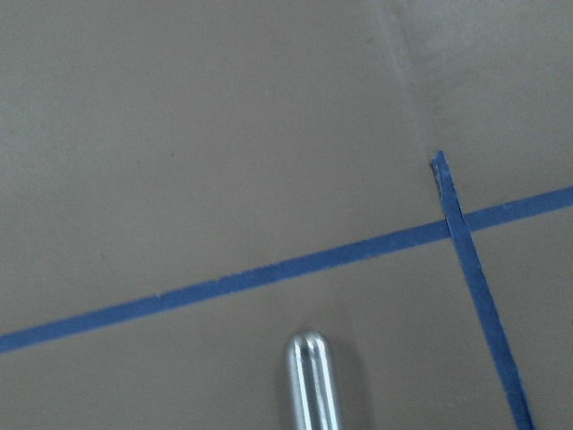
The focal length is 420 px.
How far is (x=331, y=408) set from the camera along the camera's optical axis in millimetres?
211

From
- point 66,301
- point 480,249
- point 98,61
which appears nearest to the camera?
point 480,249

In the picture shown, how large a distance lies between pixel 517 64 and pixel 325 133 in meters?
0.112

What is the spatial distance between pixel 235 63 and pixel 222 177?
0.235 feet

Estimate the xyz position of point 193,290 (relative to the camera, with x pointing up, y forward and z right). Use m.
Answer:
(-0.041, 0.231, -0.052)

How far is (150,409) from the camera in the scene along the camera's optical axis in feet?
0.730

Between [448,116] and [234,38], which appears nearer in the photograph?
[448,116]

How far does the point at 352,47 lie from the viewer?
244 millimetres

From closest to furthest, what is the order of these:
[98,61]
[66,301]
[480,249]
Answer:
[480,249]
[66,301]
[98,61]

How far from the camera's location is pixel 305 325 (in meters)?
0.220

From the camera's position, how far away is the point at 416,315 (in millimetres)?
214

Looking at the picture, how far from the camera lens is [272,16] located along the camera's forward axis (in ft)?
0.831

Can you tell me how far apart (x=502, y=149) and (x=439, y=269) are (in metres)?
0.074

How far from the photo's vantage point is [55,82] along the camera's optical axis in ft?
0.869

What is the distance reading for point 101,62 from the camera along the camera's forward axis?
0.263 meters

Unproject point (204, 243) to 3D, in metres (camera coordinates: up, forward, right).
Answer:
(-0.014, 0.235, -0.046)

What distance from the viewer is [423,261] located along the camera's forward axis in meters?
0.218

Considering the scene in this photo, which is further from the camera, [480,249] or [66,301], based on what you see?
[66,301]

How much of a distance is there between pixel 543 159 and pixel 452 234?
0.206ft

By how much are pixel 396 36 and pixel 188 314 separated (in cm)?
19.8

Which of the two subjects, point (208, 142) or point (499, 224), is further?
point (208, 142)

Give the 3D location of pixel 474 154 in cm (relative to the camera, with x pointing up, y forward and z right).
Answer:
(3.4, 22.4, 10.1)

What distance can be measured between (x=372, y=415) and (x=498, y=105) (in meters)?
0.177
